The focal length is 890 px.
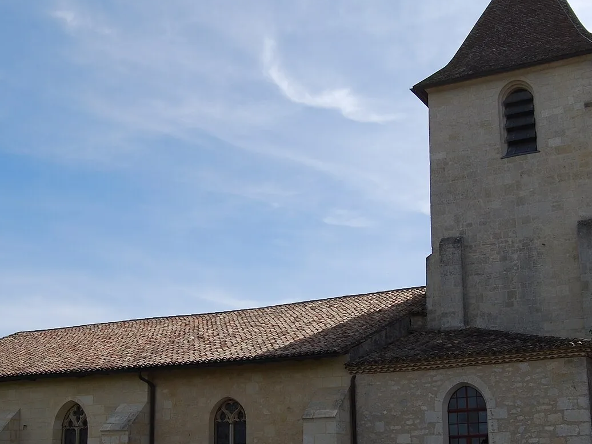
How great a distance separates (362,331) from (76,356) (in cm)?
874

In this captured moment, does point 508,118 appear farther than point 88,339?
No

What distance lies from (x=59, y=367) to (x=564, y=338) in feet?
43.2

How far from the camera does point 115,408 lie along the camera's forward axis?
22.9 metres

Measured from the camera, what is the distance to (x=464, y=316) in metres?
22.1

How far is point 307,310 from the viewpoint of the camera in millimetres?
25901

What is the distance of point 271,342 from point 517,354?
6384 millimetres

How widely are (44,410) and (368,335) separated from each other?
930cm

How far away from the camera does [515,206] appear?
22.3 meters

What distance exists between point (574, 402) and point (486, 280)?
484 cm

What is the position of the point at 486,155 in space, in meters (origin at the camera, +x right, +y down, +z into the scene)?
(4.94, -1.73, 23.02)

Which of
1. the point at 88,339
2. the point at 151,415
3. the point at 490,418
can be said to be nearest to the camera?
the point at 490,418

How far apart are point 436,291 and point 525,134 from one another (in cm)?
466

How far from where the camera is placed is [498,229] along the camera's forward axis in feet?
73.3

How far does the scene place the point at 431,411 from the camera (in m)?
19.3

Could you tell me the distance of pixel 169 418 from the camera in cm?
2222

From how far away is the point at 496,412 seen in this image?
1862 centimetres

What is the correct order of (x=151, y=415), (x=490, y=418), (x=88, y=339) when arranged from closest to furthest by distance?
(x=490, y=418) < (x=151, y=415) < (x=88, y=339)

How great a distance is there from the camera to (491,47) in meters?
24.1

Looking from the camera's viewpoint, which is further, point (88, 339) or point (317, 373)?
point (88, 339)

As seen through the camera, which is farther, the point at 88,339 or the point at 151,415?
the point at 88,339

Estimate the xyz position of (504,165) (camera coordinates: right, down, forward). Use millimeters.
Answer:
(5348, -1444, 22706)

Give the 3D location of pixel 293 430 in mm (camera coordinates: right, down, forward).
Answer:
(-54, 4838, 20608)
